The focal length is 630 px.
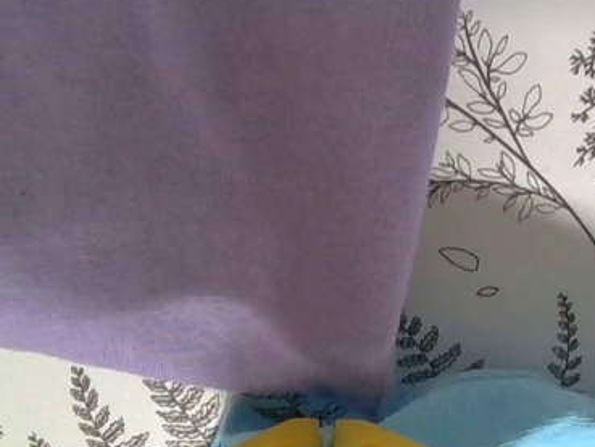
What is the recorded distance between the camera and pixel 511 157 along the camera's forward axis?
0.12m

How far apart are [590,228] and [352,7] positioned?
66mm

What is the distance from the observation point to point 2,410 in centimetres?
14.2

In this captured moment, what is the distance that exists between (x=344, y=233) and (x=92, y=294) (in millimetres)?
44

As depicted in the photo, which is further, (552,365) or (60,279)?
(552,365)

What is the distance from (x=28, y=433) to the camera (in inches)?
5.63

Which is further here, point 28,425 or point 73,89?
point 28,425

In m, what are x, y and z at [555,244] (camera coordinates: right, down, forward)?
(0.051, 0.004, 0.123)

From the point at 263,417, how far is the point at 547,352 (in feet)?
0.20

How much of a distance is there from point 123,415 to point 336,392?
2.07 inches

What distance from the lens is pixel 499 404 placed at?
0.12m

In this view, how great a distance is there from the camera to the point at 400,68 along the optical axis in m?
0.10

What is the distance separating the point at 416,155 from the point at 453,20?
0.02 meters

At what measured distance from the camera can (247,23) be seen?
0.310 ft

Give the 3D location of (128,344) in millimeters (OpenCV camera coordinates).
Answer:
(-30, 21, 112)

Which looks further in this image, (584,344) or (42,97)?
(584,344)

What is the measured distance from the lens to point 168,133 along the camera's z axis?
99mm

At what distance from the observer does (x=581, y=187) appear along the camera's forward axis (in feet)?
0.39

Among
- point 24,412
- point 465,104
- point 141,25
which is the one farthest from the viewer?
point 24,412

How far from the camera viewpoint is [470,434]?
11.7 centimetres

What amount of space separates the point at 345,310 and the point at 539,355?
0.05 metres

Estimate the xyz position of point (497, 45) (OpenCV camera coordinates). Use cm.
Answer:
(3.6, -3.2, 11.3)

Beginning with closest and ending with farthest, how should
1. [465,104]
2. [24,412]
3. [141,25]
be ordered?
[141,25]
[465,104]
[24,412]
